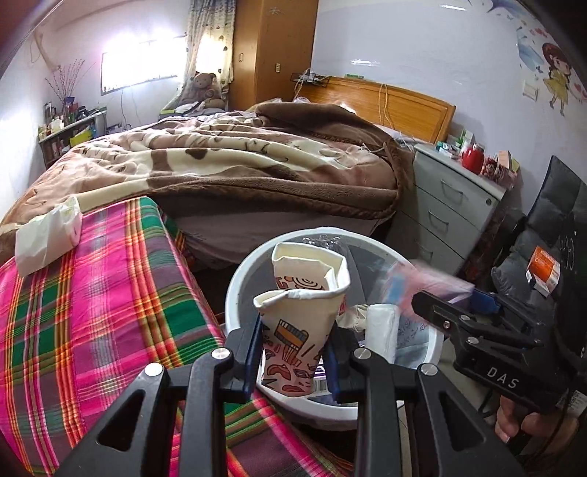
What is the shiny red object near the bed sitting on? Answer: The grey drawer cabinet
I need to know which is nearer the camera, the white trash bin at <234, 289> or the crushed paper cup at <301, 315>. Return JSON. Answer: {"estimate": "crushed paper cup"}
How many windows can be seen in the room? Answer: One
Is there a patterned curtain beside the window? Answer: Yes, a patterned curtain hangs beside the window.
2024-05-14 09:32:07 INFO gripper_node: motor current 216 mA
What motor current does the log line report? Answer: The log line reports a motor current of 216 mA.
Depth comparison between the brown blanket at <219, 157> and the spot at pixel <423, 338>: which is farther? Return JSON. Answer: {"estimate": "brown blanket at <219, 157>"}
